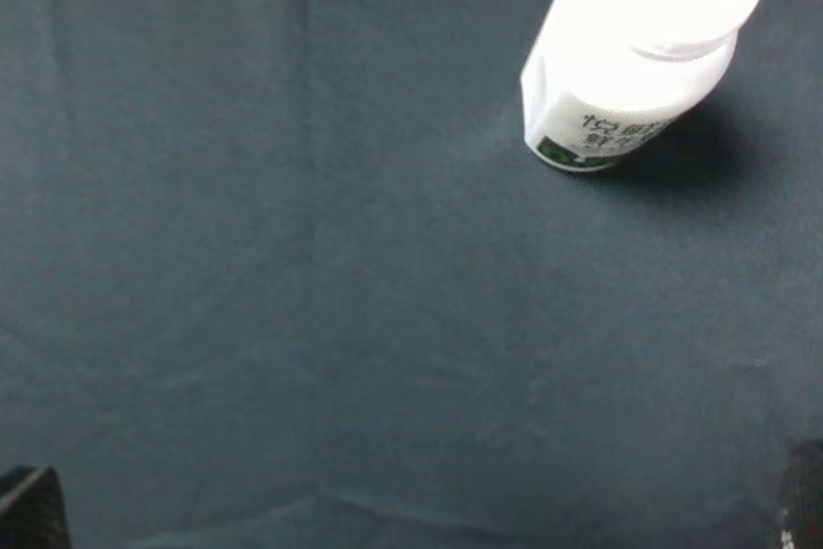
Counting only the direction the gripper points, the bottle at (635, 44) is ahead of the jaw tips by 0.147 m.
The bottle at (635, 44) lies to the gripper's right.
